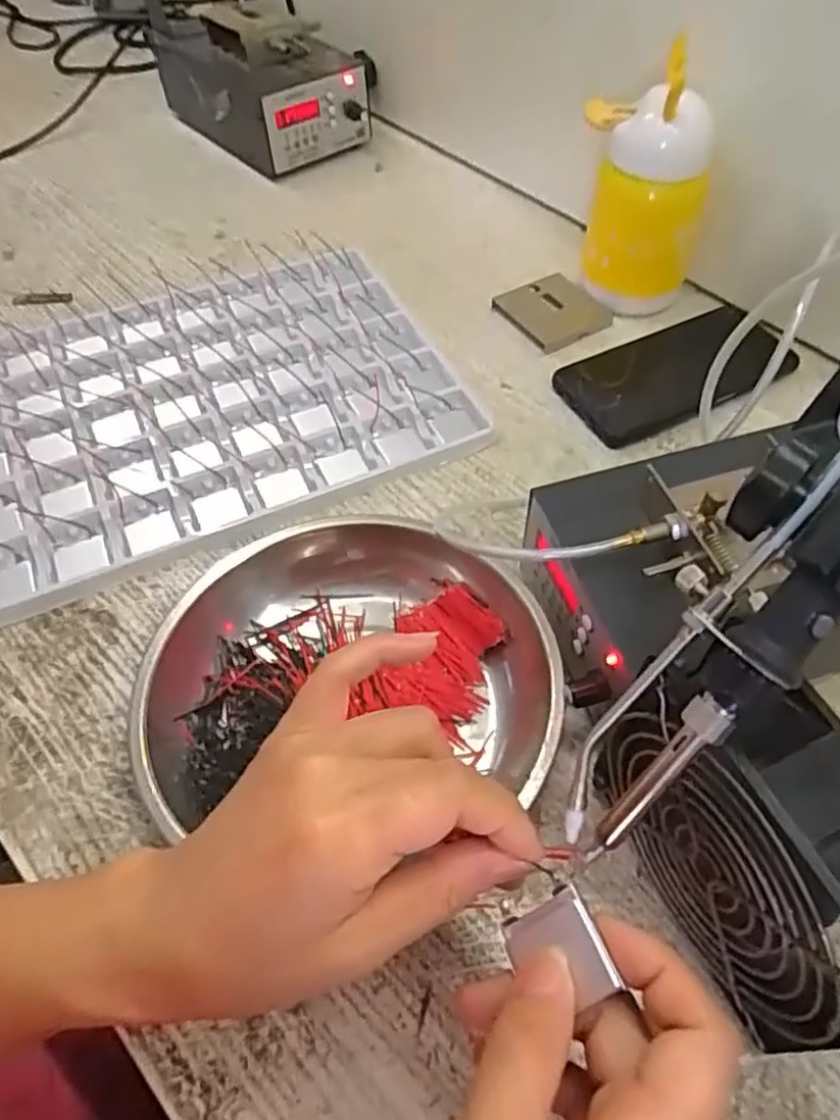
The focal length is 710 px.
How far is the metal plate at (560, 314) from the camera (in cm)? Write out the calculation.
Edges: (492, 299), (613, 318)
True size: about 9.2 cm
Size in the image = sqrt((613 - 492)^2 + (318 - 299)^2) = 122 px
Depth = focal length * true size / size in the image = 710 * 9.2 / 122 = 53.5 cm
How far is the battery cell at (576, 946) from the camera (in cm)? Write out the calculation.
Edges: (536, 907), (587, 1010)
True size: about 3.4 cm
Size in the image = sqrt((587 - 536)^2 + (1010 - 907)^2) = 115 px
Depth = focal length * true size / size in the image = 710 * 3.4 / 115 = 21.0 cm
